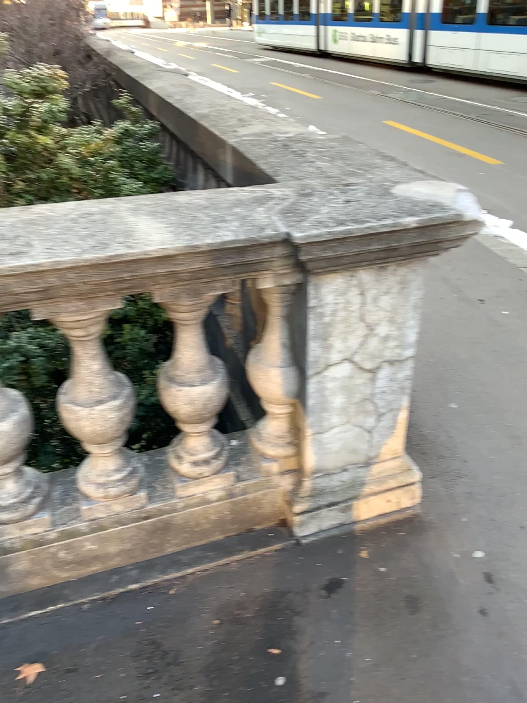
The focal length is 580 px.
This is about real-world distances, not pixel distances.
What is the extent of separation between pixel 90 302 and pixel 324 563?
1.07 m

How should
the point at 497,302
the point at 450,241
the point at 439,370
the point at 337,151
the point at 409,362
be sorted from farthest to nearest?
the point at 497,302
the point at 439,370
the point at 337,151
the point at 409,362
the point at 450,241

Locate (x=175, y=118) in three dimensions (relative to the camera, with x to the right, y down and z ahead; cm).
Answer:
(-43, -113, 291)

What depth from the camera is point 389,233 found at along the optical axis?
1.35 meters

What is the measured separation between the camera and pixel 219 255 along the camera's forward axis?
51.4 inches

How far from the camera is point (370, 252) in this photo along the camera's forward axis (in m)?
1.42

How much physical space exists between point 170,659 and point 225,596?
23cm

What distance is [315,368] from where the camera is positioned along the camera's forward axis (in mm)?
1613

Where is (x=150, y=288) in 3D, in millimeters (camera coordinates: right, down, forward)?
(-263, -131, 1371)

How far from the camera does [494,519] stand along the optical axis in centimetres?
194

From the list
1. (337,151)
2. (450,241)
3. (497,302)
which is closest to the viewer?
(450,241)

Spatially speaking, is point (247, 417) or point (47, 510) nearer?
point (47, 510)

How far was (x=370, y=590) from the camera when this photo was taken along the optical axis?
5.62ft

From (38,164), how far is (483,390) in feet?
7.48

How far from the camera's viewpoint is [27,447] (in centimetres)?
237

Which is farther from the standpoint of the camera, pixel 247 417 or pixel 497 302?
pixel 497 302

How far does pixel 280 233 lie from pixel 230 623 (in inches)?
43.1

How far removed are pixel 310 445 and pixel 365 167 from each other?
83cm

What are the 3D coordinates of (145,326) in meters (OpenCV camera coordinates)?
(-0.53, -0.08, 2.65)

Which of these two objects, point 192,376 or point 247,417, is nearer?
point 192,376

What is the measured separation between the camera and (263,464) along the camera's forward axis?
6.01 ft

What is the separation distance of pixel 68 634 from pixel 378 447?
106 cm

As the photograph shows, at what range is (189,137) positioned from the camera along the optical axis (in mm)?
2791
